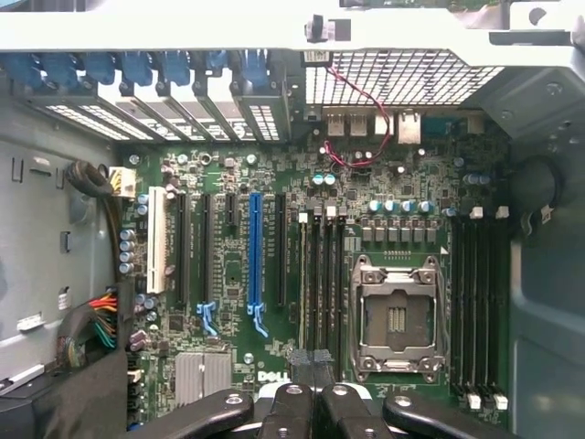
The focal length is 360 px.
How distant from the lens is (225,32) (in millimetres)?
152

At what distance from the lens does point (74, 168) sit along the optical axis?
9.50 inches

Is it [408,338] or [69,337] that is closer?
[69,337]

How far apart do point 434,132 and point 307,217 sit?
4.95 inches

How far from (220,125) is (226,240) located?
0.10m

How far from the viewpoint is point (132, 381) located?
29.4 cm

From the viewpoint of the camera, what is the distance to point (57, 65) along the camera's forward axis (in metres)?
0.18

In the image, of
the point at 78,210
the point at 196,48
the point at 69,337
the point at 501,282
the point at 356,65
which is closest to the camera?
the point at 196,48

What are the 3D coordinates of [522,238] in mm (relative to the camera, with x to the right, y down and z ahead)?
(182, 11, 281)

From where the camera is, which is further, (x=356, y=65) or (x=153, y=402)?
(x=153, y=402)

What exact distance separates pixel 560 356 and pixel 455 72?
19.6 centimetres

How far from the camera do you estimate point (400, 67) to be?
0.20m

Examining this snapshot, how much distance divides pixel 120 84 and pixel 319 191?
16.4 centimetres

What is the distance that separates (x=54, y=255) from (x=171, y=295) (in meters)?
0.10

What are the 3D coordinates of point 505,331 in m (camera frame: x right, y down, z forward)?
(0.175, 0.088, 0.291)

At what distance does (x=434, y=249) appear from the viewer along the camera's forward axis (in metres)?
0.29

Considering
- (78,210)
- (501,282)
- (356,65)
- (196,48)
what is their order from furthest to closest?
(501,282)
(78,210)
(356,65)
(196,48)

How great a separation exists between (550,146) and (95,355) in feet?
1.16

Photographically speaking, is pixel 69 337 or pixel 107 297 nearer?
pixel 69 337

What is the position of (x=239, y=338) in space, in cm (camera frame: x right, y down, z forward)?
(-4.3, 9.6, 30.0)

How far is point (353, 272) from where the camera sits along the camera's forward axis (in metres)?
0.30

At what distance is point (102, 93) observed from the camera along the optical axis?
7.82 inches

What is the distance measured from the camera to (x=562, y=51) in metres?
0.16
